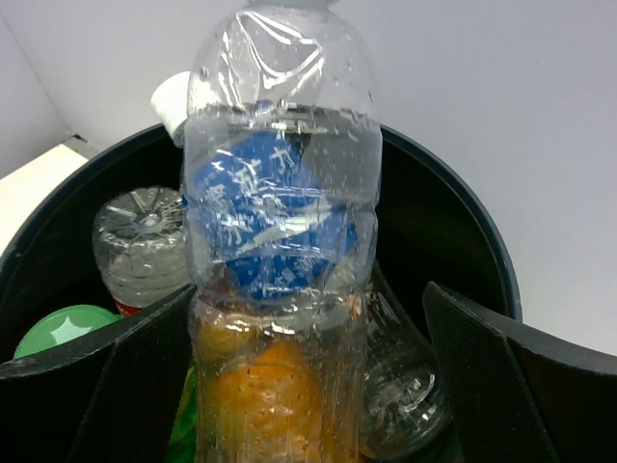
what depth is the spot at <533, 189> at
I need it in centimeters. Just the number. 23.8
Please report the distance between the lens and the spot at <388, 178>. I need it in centimeters. Just the number. 23.6
Give me the direct distance from the spot at <388, 178> to the spot at <503, 340>. I need it in centimeters. Just the number. 16.1
What's the distance to the spot at <466, 188> from the camera position (centimeters)? Just the number. 19.6
Which is further into the scene, the spot at <145, 340> or the spot at <569, 247>? spot at <569, 247>
Out of the spot at <503, 340> and the spot at <469, 117>, which one is the farther away? spot at <469, 117>
